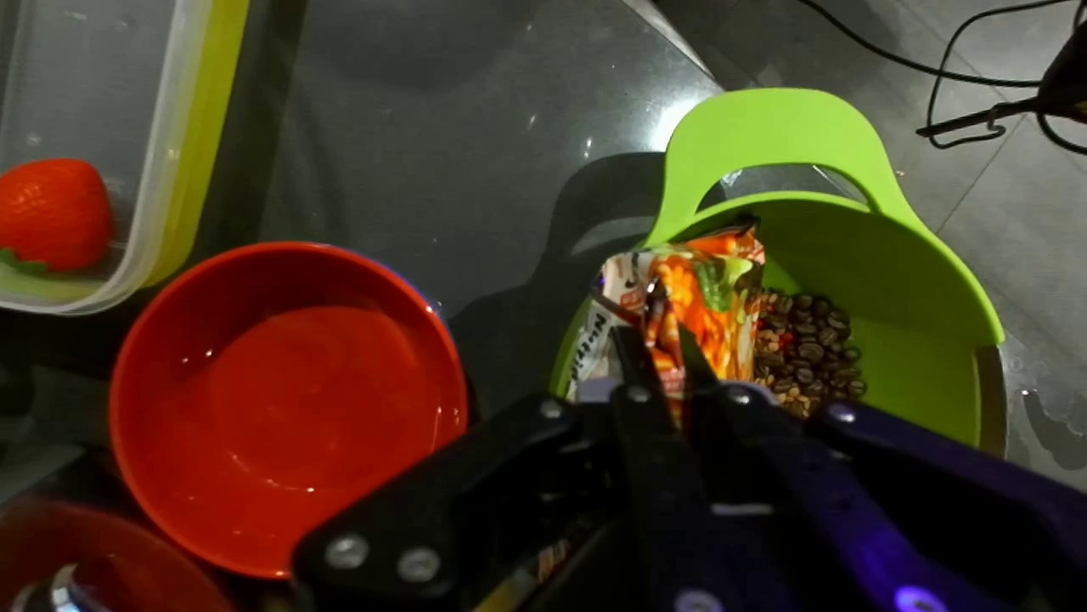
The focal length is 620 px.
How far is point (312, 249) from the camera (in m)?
0.253
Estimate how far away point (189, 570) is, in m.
0.248
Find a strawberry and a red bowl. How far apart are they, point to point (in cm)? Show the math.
Strawberry: at (54, 201), depth ≈ 25.0 cm
Red bowl: at (289, 392), depth ≈ 29.7 cm
Offset in the image plane ≈ 11.2 cm
Depth offset = 29.7 - 25.0 = 4.7 cm
Straight-line distance = √(offset in the image plane² + depth offset²) = √(11.2² + 4.7²) = 12.1 cm
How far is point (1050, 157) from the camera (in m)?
1.310
